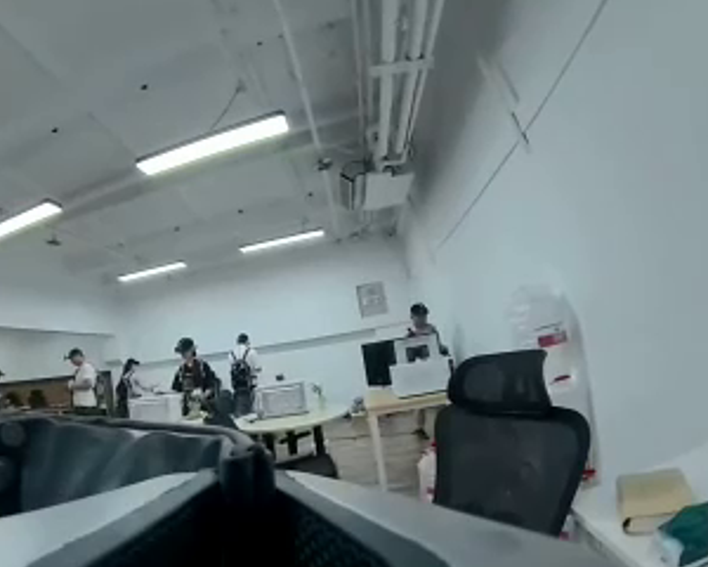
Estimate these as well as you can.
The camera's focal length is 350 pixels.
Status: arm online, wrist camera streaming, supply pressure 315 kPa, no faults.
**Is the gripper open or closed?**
Can't tell from this view

**Depth of pixel (402, 152) from the viewer? Round it. Write numbers in words.**
Eleven feet.

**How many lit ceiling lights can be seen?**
There are four lit ceiling lights in view.

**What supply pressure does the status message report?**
315 kPa

**Pixel (395, 239) and pixel (93, 204): which is further from the camera?**
Pixel (395, 239).

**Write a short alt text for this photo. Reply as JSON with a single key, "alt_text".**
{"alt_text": "A tilted view of a white-walled workroom with people in dark caps standing near tables and a black mesh office chair in front."}

**camera distance: pixel (357, 171) less than the point located at (522, 431)? Return a boolean.**
False

**closer one? pixel (475, 350) / pixel (315, 346)**
Pixel (475, 350).

